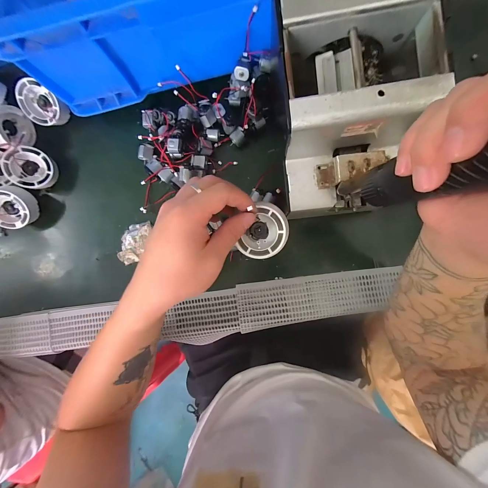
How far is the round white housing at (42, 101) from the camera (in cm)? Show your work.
Endpoints: (16, 82), (65, 123)
True size ≈ 8.8 cm
Size in the image = sqrt((65 - 16)^2 + (123 - 82)^2) = 64 px
Focal length ≈ 230 px
Depth = focal length * true size / size in the image = 230 * 8.8 / 64 = 31.6 cm
